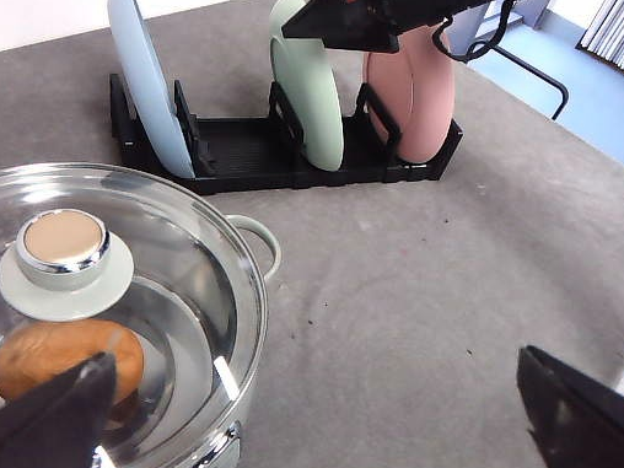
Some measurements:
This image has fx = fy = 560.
Depth of the spot at (386,129) from the viewer? -> I'd estimate 27.4 inches.
Depth reading at the spot at (559,455)? -> Its depth is about 3.7 inches.
depth from camera for the spot at (6,290) -> Maybe 12.2 inches.
Looking at this photo, would you say the spot at (366,455) is nearer to the camera than the spot at (235,12)? Yes or no? -> yes
Find the distance between the spot at (96,159) and the camera. -> Maybe 25.1 inches.
Could you estimate how far the spot at (130,310) is from the camera? -> It's about 18.7 inches away.
